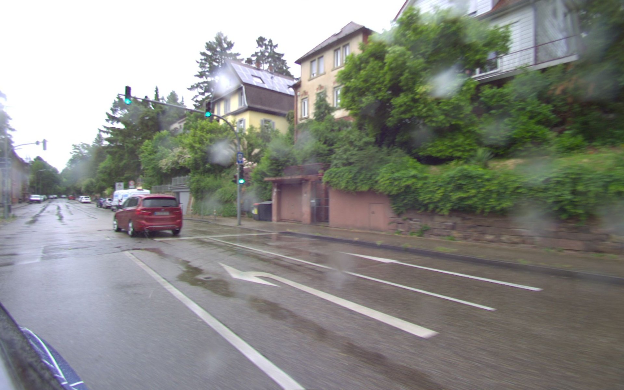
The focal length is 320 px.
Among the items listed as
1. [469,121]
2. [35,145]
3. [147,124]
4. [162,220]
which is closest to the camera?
[162,220]

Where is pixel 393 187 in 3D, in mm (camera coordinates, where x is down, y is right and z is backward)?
(-228, 3163, -11845)

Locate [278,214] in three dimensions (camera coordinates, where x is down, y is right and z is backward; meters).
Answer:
(1.11, -1.66, -18.55)

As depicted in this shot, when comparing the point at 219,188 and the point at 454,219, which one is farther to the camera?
the point at 219,188

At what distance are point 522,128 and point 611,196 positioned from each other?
5.36 meters

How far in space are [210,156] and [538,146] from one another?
77.4ft

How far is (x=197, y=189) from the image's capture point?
89.7 ft

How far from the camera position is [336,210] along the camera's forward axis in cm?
1471

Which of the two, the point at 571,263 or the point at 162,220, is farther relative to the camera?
the point at 162,220

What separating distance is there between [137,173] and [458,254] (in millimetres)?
53109

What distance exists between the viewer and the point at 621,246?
7465 millimetres

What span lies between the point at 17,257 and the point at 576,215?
47.2 ft

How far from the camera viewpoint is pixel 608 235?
25.1ft

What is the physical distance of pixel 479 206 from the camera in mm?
9628

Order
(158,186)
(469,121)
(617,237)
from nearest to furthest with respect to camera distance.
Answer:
1. (617,237)
2. (469,121)
3. (158,186)

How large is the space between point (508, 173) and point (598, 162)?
2.81 m

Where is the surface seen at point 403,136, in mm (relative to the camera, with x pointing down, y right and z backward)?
(-2567, 4461, -15052)

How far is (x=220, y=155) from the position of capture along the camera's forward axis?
2804 cm

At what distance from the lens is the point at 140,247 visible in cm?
1067

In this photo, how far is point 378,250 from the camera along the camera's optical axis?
10016 mm

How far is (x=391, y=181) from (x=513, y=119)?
17.1ft

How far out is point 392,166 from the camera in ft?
40.1

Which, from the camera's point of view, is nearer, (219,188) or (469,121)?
(469,121)
